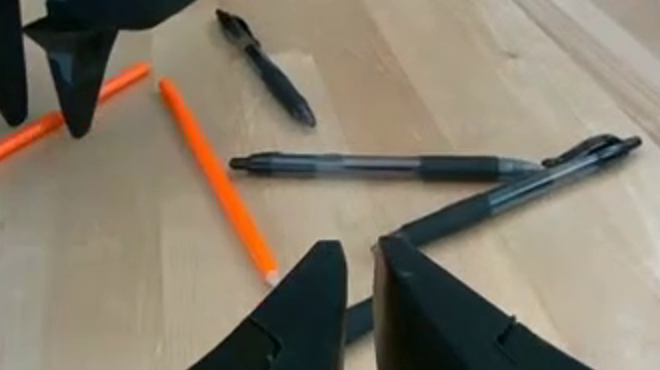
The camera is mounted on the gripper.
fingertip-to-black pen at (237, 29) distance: 314 millimeters.
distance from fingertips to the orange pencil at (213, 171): 204 millimeters.
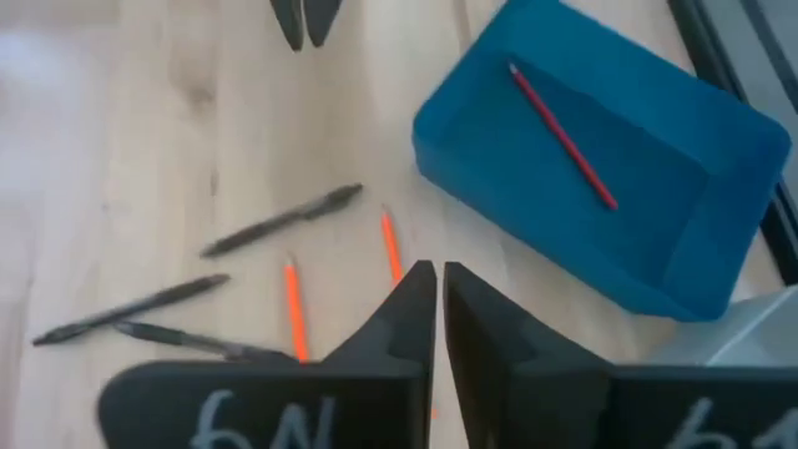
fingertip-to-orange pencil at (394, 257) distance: 227 millimeters.
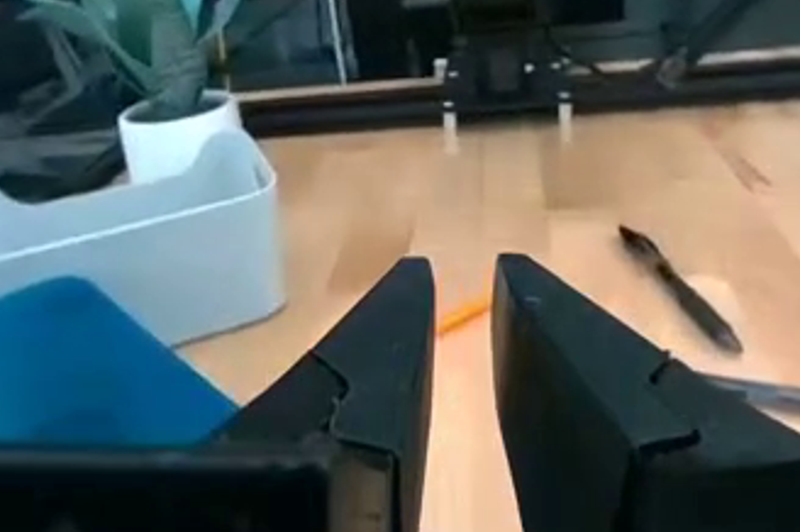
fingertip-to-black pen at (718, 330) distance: 330 millimeters.
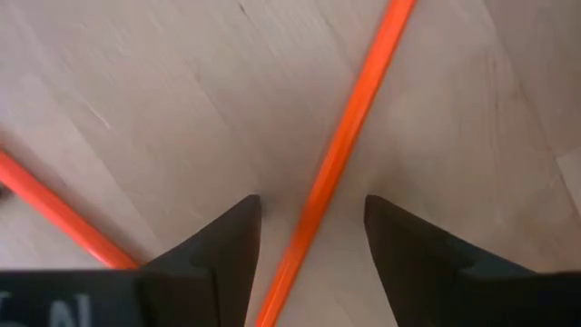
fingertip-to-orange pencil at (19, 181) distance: 105 millimeters.
